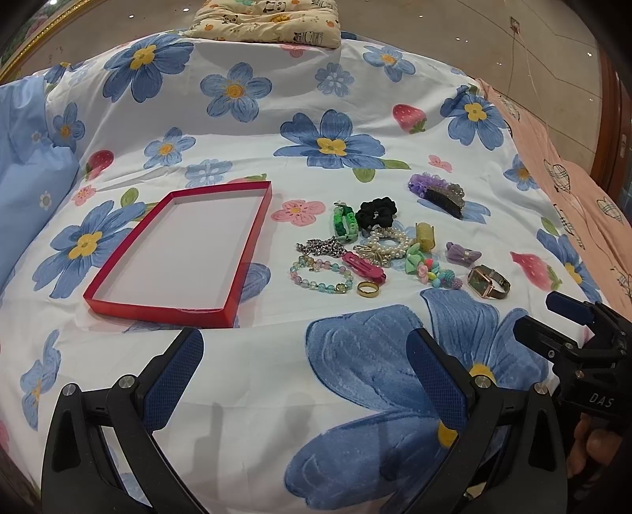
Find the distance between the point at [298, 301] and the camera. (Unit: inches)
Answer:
9.3 inches
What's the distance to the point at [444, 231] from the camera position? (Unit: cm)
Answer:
33.2 centimeters
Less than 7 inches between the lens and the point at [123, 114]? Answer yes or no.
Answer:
no
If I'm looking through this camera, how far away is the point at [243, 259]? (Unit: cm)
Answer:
25.6 centimeters
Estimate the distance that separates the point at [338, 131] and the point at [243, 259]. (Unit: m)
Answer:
0.514 meters
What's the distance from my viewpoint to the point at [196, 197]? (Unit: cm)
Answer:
42.5 centimeters
